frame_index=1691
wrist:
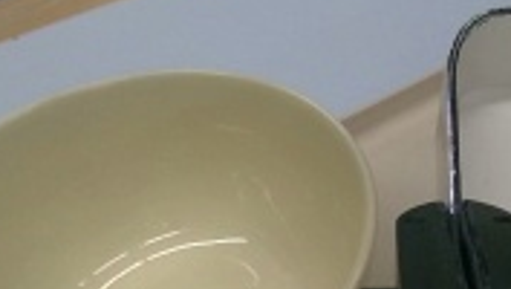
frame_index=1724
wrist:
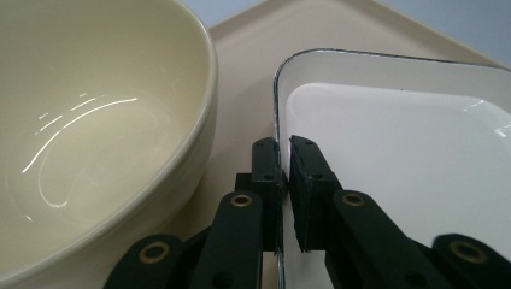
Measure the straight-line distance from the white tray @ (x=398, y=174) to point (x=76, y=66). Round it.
~0.17 metres
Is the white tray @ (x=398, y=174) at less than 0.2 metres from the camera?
yes
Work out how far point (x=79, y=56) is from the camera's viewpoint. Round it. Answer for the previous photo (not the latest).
~0.35 metres
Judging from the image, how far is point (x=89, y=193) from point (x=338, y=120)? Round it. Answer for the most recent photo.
~0.13 metres
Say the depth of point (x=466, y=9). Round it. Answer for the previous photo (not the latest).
~0.33 metres
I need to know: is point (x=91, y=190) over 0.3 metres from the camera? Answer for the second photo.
no
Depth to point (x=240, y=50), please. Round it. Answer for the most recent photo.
~0.19 metres
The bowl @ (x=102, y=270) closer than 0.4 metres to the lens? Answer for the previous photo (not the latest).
yes
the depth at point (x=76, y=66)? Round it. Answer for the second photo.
~0.13 metres
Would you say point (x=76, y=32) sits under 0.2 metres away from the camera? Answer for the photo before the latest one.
no
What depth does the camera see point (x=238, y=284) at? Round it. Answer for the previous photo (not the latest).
~0.22 metres
